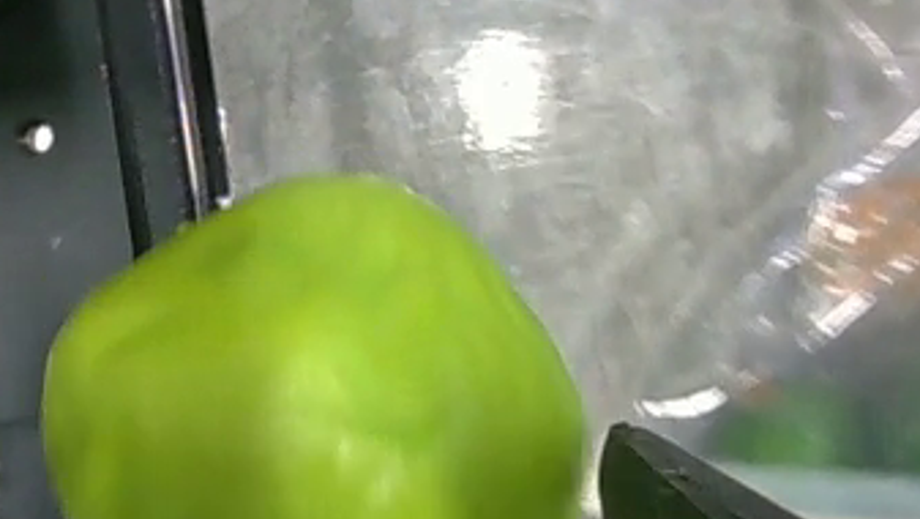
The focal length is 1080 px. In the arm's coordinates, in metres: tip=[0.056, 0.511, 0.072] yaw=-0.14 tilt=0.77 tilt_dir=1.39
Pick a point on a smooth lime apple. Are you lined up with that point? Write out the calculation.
Smooth lime apple: at (318, 432)
Going straight down, the gripper lands at: (291, 453)
Error right in the image ≈ 0.004 m
Error up in the image ≈ 0.008 m
Image right, in the arm's axes = (cos(yaw), sin(yaw)) = (cos(-0.14), sin(-0.14)) = (0.990, -0.140)
Image up, in the arm's axes = (-sin(yaw), cos(yaw)) = (0.140, 0.990)
Move = error right · image right + error up · image up = 0.004 · (0.990, -0.140) + 0.008 · (0.140, 0.990) = (0.005, 0.007) m
Target = tip + move = (0.056, 0.511) + (0.005, 0.007) = (0.061, 0.518) m
Distance to move = √(0.005² + 0.007²) = 0.009 m
Lined up (within 0.02 m)? 0.009 < 0.02, so yes
